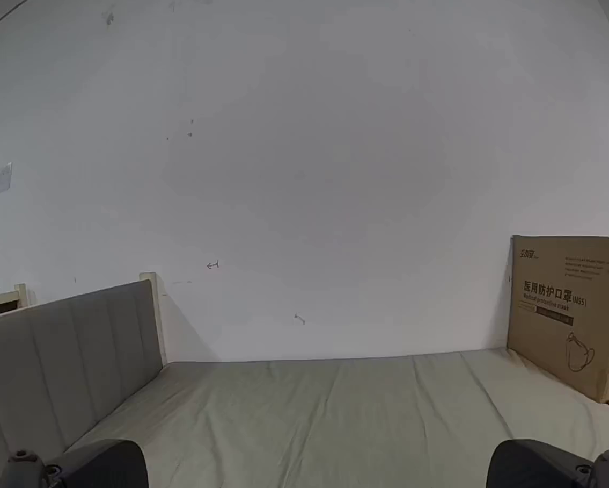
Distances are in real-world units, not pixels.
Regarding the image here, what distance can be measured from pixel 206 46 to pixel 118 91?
1.503 feet

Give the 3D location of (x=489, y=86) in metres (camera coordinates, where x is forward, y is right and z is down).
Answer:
(1.131, 0.816, -0.759)

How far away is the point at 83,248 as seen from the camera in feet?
3.867

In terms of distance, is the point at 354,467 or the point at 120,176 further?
the point at 120,176

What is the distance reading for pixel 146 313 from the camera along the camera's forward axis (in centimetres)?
102.8

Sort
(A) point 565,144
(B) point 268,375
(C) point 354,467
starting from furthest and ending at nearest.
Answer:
(A) point 565,144 > (B) point 268,375 > (C) point 354,467

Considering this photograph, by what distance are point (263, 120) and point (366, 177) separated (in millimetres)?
462

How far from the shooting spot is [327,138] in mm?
1159

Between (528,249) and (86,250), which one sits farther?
(86,250)

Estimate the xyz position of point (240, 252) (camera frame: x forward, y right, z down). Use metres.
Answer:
(1.161, -0.247, 0.030)

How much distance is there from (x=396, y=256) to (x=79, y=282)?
1.410 m

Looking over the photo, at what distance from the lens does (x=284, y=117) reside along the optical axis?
116.5 centimetres

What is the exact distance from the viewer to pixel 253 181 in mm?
1165

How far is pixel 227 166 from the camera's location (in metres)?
1.168

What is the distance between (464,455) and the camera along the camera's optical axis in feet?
1.542

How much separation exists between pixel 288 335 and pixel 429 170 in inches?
34.05

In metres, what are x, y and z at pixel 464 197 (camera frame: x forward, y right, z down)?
(1.141, 0.646, -0.211)

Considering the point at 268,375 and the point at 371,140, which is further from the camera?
the point at 371,140

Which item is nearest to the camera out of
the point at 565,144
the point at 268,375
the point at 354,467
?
the point at 354,467

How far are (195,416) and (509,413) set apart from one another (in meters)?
0.854

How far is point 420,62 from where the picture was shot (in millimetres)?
1148

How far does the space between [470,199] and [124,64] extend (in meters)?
1.708

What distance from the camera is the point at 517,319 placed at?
1064 millimetres
